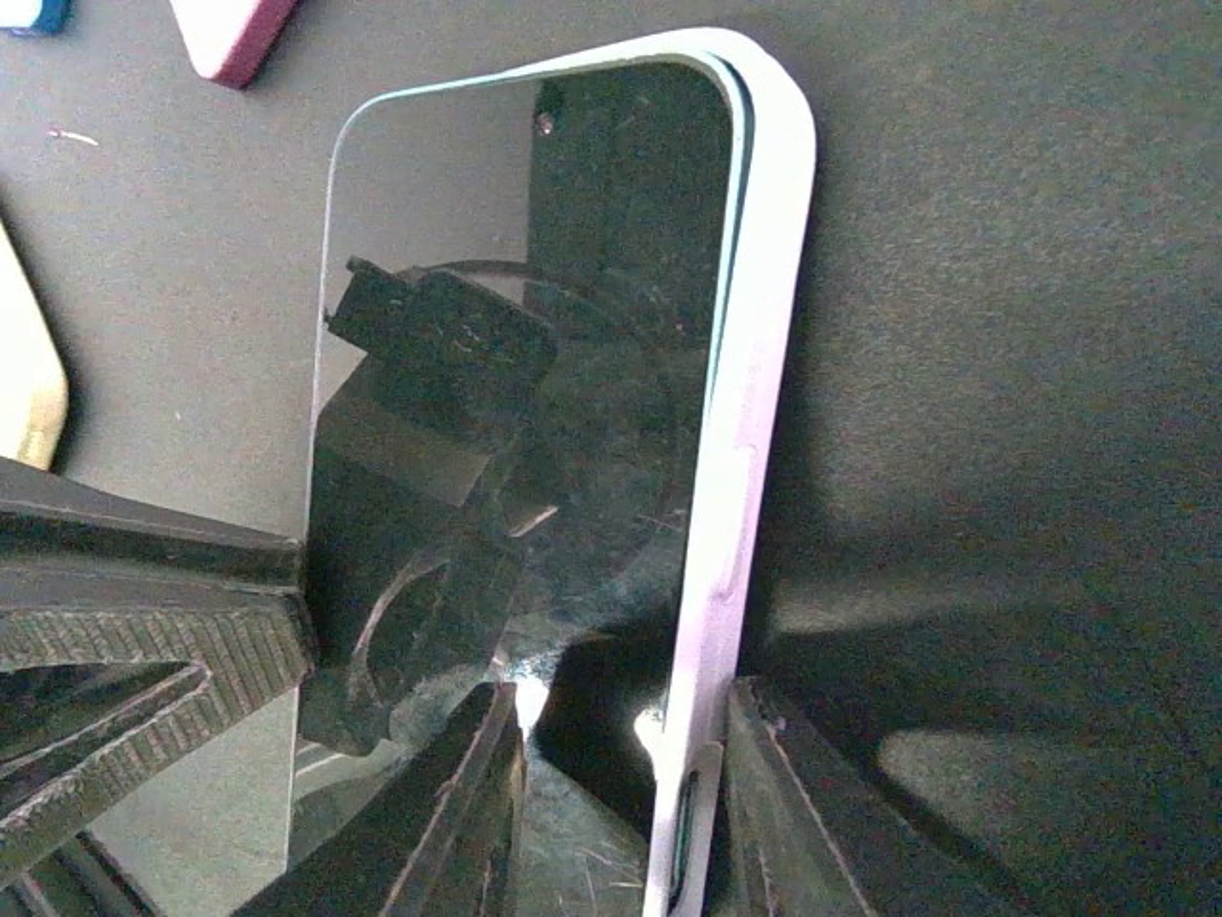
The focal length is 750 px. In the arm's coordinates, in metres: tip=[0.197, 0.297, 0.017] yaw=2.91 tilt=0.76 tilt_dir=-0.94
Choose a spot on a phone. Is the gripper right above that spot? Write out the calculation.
Phone: pixel (562, 243)
Going straight down, the gripper lands at: (625, 721)
Error right in the picture ≈ -0.005 m
Error up in the picture ≈ 0.060 m
Picture right, in the arm's axes = (cos(yaw), sin(yaw)) = (cos(2.91), sin(2.91)) = (-0.973, 0.230)
Picture up, in the arm's axes = (-sin(yaw), cos(yaw)) = (-0.230, -0.973)
Move = error right · picture right + error up · picture up = -0.005 · (-0.973, 0.230) + 0.060 · (-0.230, -0.973) = (-0.009, -0.060) m
Goal = tip + move = (0.197, 0.297) + (-0.009, -0.060) = (0.188, 0.237) m
Distance to move = √((-0.009)² + (-0.060)²) = 0.061 m
Lined up (within 0.02 m)? 0.061 ≥ 0.02, so no
